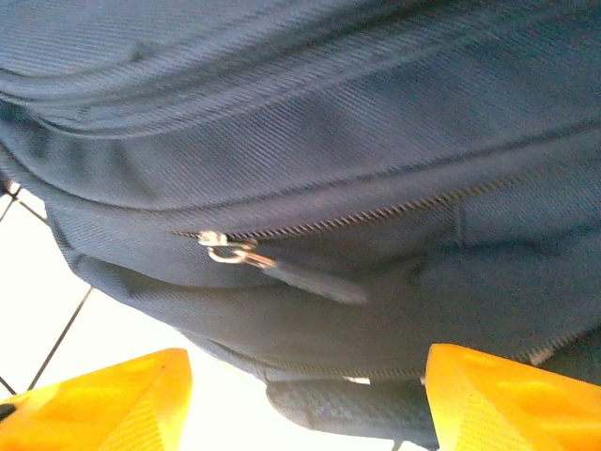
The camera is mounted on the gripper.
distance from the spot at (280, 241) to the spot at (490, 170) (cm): 5.3
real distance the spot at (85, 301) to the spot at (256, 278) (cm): 17.9
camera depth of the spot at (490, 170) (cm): 8.2
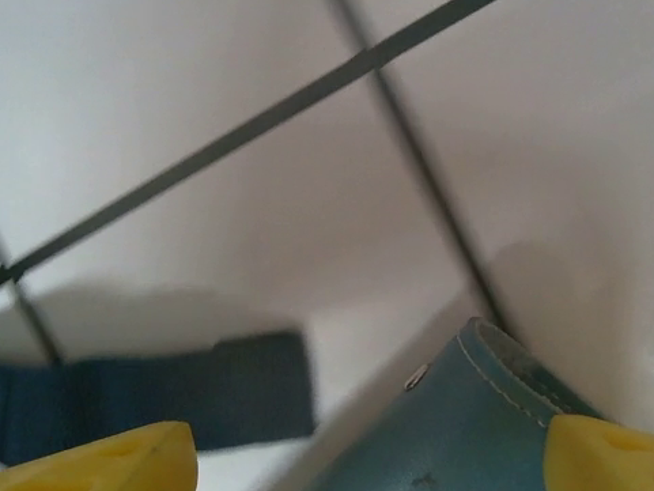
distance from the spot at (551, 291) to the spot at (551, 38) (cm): 4.6
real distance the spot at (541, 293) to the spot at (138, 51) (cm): 9.4
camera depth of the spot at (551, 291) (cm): 10.0
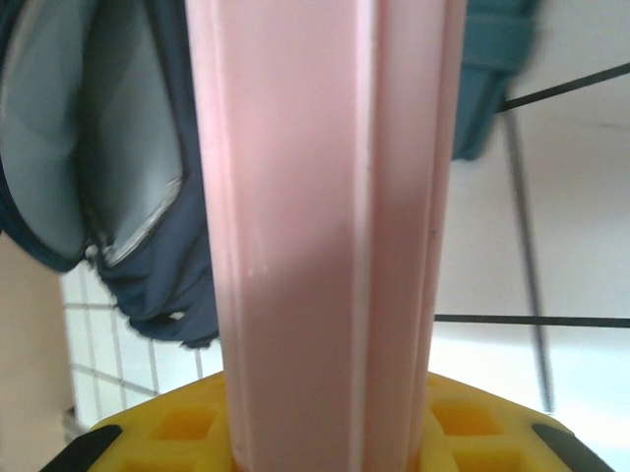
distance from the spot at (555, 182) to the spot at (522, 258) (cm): 3.6
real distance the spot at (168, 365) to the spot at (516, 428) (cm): 41.5
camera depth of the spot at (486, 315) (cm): 19.2
